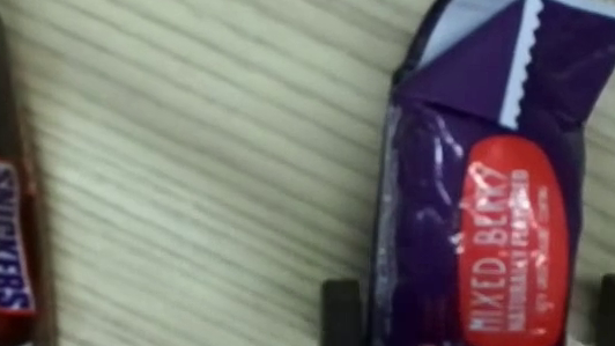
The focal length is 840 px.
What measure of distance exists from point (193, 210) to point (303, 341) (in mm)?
36

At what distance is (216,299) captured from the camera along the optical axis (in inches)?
6.89

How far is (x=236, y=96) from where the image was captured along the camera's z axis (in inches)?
6.62

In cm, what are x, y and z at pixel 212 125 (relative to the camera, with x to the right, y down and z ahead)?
(-1.9, -0.9, 16.9)

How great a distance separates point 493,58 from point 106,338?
0.10 metres

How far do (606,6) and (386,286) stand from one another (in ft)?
0.20

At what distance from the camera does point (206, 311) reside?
17.6cm

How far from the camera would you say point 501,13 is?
0.14 metres

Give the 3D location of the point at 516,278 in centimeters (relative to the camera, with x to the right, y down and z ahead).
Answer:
(3.4, 1.7, 13.8)

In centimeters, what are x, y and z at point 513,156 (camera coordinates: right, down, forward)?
(3.4, -0.3, 13.7)

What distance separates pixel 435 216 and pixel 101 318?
0.08 meters

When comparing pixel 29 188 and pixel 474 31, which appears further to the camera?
pixel 29 188

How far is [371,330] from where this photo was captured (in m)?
0.16

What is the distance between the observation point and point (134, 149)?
0.17 metres

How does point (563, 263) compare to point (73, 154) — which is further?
point (73, 154)

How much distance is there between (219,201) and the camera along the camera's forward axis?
172 mm

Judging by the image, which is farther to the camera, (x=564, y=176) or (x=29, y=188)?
(x=29, y=188)

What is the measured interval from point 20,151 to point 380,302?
0.07 m

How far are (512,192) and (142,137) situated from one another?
7.5 cm

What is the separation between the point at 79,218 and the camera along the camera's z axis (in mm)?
174

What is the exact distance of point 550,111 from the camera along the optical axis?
14.7cm
